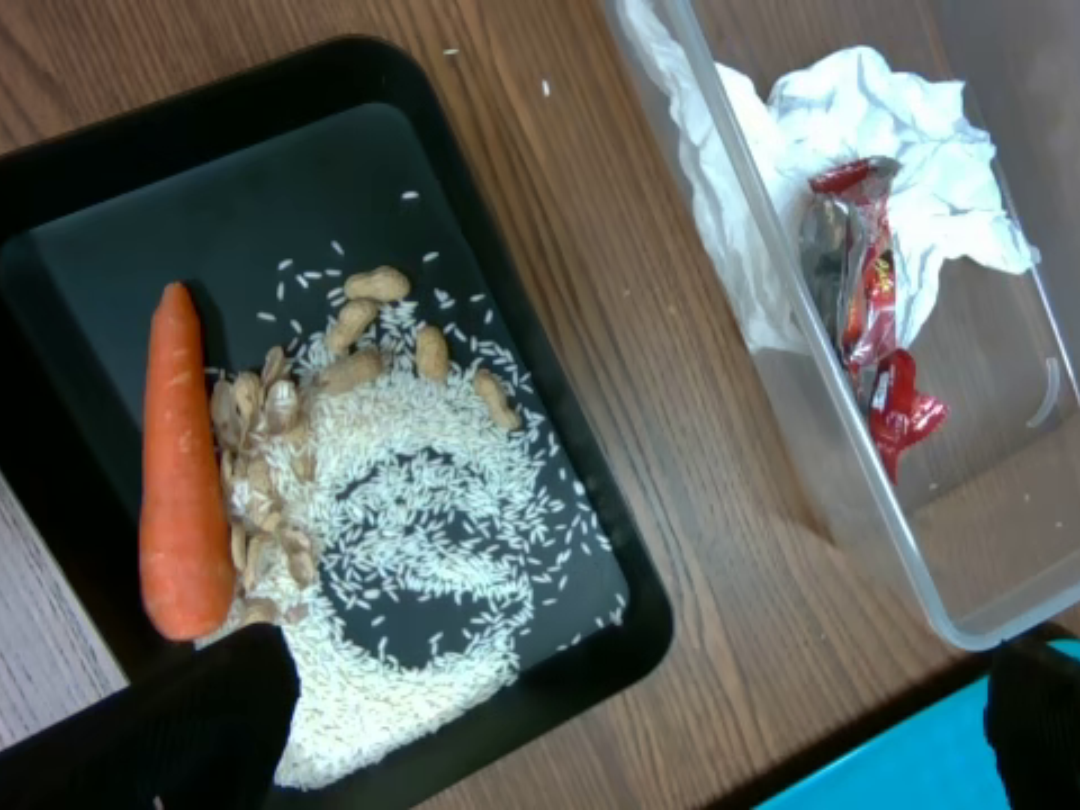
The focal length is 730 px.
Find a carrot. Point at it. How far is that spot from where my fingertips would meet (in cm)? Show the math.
Where the fingertips would meet: at (637, 666), depth ≈ 9.5 cm
Carrot: at (187, 574), depth ≈ 26.8 cm
Forward = object depth - fingertip depth = 26.8 - 9.5 = 17.3 cm
Right of the fingertips ≈ -16.8 cm
Down from the fingertips ≈ 2.8 cm
Straight-line distance = √(forward² + right² + down²) = √(17.3² + (-16.8)² + 2.8²) = 24.3 cm
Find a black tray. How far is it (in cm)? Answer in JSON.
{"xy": [39, 363], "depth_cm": 27.4}
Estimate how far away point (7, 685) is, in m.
0.277
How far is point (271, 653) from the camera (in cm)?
9.0
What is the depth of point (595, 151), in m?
0.322
